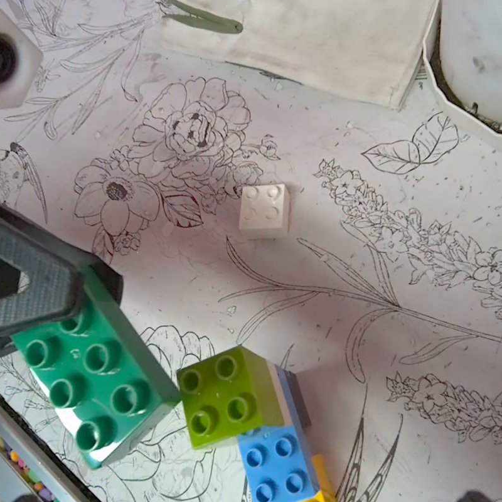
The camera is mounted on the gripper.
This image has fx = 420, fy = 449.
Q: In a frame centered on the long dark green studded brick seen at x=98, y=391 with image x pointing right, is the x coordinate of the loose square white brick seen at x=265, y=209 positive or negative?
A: positive
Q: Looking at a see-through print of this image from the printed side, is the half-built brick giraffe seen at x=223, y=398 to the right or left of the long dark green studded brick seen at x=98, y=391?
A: right
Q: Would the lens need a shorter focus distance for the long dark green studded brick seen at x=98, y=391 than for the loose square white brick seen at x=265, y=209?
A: yes
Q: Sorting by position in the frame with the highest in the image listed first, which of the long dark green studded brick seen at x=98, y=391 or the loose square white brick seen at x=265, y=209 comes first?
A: the loose square white brick
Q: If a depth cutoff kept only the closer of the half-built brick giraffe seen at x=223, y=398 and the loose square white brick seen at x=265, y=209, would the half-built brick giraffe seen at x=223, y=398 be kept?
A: yes
